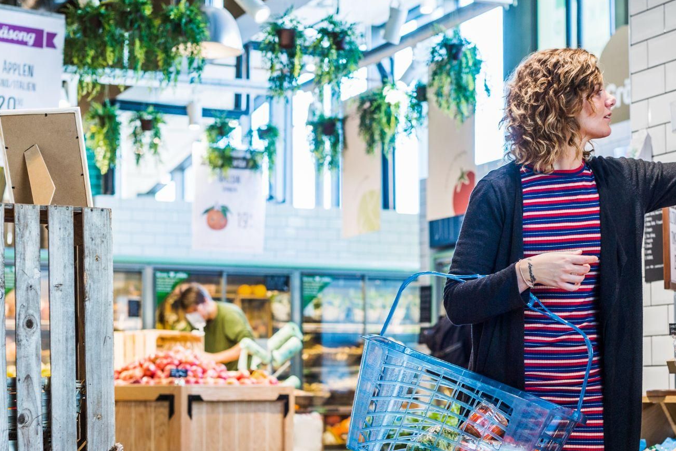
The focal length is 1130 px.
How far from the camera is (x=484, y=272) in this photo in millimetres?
2534

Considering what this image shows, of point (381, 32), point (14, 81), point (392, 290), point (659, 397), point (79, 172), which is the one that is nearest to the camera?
point (79, 172)

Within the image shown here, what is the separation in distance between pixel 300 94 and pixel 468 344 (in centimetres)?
415

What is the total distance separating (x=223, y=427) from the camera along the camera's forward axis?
21.1ft

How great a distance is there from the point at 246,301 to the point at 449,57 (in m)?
4.42

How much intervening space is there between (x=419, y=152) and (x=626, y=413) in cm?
945

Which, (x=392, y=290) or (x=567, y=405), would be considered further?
(x=392, y=290)

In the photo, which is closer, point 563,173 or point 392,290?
point 563,173

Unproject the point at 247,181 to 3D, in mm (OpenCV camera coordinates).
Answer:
(-789, -386, 10037)

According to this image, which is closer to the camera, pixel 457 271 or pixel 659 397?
pixel 457 271

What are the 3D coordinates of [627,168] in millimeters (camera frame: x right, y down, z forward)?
(674, -133, 2612)

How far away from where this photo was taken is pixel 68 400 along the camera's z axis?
282 cm

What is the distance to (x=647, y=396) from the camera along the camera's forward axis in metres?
4.10

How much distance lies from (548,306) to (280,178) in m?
11.4

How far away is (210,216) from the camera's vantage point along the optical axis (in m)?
9.83

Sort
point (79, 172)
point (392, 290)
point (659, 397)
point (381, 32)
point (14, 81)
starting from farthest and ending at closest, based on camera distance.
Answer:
point (392, 290)
point (381, 32)
point (14, 81)
point (659, 397)
point (79, 172)

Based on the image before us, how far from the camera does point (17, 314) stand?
110 inches

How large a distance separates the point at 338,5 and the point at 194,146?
2817 mm

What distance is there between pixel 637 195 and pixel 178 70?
5767 mm

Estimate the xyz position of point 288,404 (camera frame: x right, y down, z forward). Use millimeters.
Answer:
(-295, 1071, 6767)

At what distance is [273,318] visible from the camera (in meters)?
11.2

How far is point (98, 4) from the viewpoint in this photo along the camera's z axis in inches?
292

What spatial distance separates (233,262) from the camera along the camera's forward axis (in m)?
11.2
